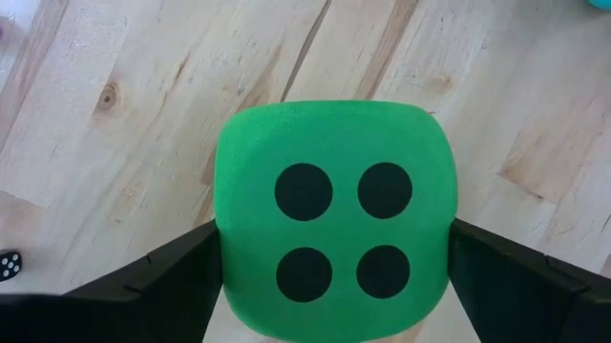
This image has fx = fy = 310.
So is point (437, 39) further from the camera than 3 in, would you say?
yes
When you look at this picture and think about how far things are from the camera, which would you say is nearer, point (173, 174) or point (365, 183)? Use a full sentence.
Between point (173, 174) and point (365, 183), the lens is nearest to point (365, 183).
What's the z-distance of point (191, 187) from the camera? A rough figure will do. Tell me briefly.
The scene depth at point (191, 187) is 7 in.
